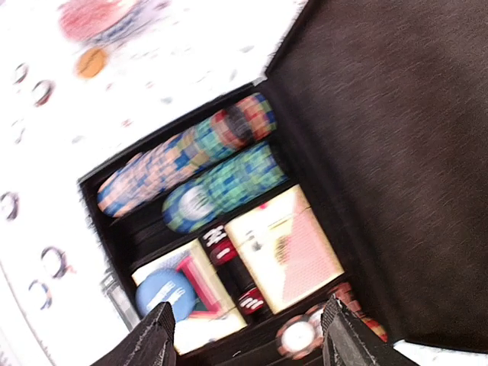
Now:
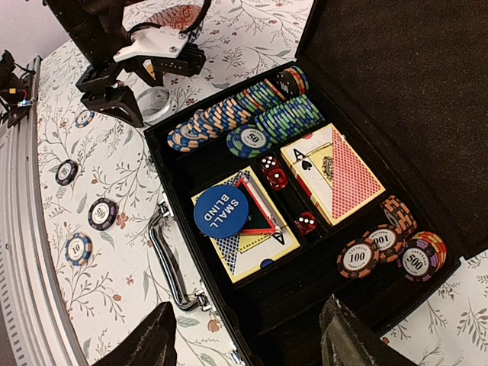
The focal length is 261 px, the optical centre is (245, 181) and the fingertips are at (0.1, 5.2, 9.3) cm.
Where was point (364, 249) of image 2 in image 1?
[307, 330]
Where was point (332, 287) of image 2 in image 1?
[274, 354]
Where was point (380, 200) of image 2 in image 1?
[331, 284]
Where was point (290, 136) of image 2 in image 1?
[242, 203]
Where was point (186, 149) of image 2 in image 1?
[119, 215]
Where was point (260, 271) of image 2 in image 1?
[207, 346]
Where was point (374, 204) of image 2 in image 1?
[325, 289]
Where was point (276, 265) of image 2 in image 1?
[223, 341]
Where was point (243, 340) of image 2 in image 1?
out of view
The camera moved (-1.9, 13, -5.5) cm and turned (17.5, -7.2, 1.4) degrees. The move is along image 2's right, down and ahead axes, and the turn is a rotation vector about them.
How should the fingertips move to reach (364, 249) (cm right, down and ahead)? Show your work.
In image 1: (307, 330)
Lens distortion: too large to triangulate
Depth by eye ≈ 20.1 cm
Right of the camera ≈ 10.1 cm
Down from the camera ≈ 5.8 cm
Offset = (right, down, depth) − fingertips = (10.1, 5.8, 20.1) − (0.1, 5.2, 9.3) = (10.0, 0.6, 10.8) cm
Is that point where the fingertips would close? no
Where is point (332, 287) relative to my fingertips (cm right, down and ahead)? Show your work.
In image 1: (274, 354)
Lens distortion: too large to triangulate
Depth by eye ≈ 20.2 cm
Right of the camera ≈ 7.4 cm
Down from the camera ≈ 9.0 cm
Offset = (right, down, depth) − fingertips = (7.4, 9.0, 20.2) − (0.1, 5.2, 9.3) = (7.3, 3.8, 10.9) cm
Is that point where the fingertips would close? no
